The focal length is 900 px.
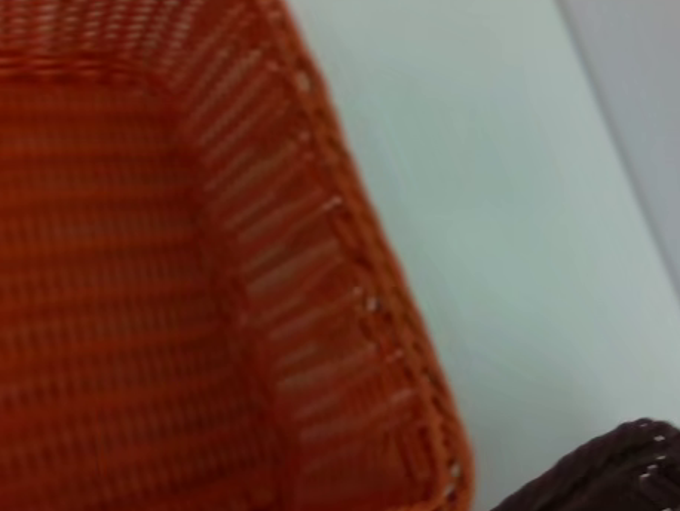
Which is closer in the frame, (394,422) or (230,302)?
(394,422)

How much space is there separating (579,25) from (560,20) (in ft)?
0.060

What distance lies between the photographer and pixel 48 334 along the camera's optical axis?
0.367 meters

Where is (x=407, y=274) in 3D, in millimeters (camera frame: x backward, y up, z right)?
(-479, -10, 36)

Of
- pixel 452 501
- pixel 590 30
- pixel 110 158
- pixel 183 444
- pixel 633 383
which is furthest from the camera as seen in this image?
pixel 590 30

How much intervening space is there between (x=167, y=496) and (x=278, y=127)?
0.530ft

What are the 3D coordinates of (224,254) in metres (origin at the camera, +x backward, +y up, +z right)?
(-0.415, 0.000, -0.053)

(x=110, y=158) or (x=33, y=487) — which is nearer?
(x=33, y=487)

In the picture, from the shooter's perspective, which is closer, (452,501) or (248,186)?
(452,501)

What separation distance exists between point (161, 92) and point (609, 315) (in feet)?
0.945

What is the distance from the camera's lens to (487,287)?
1.644 feet

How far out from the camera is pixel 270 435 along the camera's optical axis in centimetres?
38.4

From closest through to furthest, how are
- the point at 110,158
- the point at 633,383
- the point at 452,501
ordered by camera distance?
the point at 452,501
the point at 110,158
the point at 633,383

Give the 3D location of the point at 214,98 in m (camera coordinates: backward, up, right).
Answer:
(-0.432, 0.074, -0.059)

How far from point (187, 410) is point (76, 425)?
45 mm

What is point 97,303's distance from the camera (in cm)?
38.3

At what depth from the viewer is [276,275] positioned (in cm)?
39.6

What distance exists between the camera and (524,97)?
0.603 meters

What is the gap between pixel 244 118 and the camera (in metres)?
0.416

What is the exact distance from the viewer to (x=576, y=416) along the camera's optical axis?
0.484 metres

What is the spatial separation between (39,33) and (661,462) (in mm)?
329

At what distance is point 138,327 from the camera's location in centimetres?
38.6

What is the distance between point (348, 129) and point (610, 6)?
23.9 centimetres
